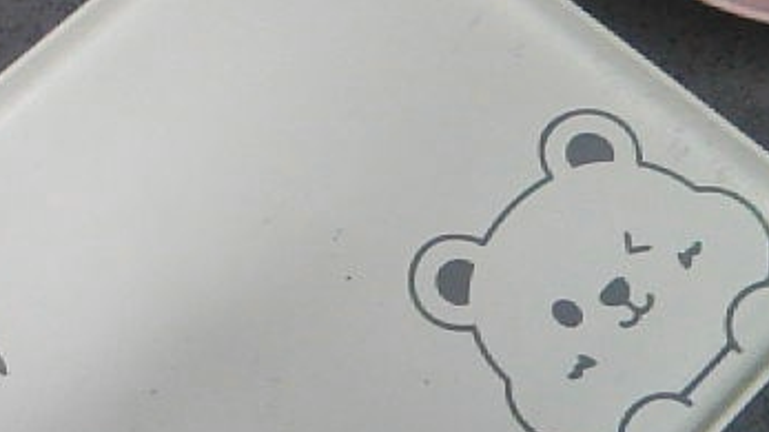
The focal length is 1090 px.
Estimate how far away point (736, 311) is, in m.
0.37
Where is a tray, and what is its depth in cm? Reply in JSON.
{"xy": [331, 247], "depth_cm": 38.7}
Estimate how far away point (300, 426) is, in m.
0.37
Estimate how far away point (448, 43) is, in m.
0.41
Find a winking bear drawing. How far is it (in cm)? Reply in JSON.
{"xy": [601, 295], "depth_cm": 37.6}
